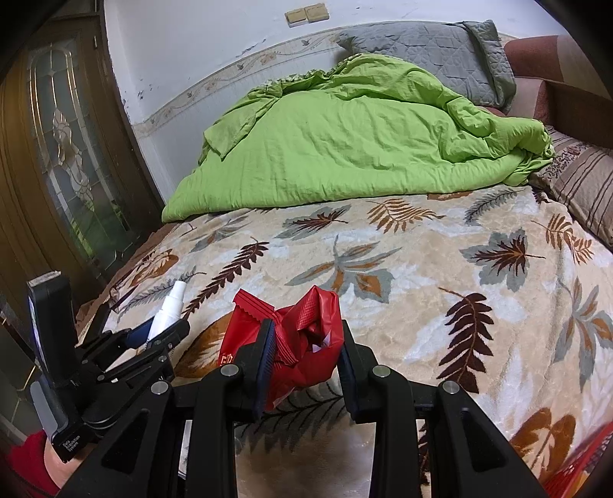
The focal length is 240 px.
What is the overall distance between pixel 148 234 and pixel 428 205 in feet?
4.086

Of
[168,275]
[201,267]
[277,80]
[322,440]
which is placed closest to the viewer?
[322,440]

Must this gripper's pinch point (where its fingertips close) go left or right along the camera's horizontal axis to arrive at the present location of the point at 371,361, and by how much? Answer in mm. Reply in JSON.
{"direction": "right", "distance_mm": 26}

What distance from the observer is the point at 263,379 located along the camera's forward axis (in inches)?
3.06

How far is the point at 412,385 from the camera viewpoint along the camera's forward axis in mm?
69

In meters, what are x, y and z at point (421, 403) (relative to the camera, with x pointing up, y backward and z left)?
(-0.046, -0.061, -0.040)

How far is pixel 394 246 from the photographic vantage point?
13.48 inches

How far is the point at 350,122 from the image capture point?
0.566 metres

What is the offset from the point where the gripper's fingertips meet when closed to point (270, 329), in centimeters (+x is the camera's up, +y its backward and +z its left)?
(0.7, 2.5, 1.6)

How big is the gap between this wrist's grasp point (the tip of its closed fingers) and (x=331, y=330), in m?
0.031

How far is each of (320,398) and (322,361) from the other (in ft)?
0.382

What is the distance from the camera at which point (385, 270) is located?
0.307 m

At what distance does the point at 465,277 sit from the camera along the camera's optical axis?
0.248m

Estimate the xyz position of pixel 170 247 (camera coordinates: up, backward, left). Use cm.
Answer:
(5.0, -58.5, 37.0)

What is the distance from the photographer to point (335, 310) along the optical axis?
0.112 meters

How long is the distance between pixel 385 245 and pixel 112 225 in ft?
3.799

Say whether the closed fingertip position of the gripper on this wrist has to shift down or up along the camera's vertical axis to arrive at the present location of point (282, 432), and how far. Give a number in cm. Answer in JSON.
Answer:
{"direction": "down", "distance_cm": 11.1}

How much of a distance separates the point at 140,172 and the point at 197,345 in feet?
3.835

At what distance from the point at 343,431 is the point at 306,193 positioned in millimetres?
509

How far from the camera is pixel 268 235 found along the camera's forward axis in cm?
48.8

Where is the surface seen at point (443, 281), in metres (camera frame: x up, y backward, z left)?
(-0.021, -0.257, -0.177)

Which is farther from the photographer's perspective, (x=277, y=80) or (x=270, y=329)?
(x=277, y=80)

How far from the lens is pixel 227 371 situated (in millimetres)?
73

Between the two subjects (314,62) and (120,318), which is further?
(314,62)

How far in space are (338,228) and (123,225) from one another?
106.9 centimetres

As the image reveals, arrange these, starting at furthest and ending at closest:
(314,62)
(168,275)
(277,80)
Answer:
1. (314,62)
2. (277,80)
3. (168,275)

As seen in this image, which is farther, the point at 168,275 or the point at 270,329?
the point at 168,275
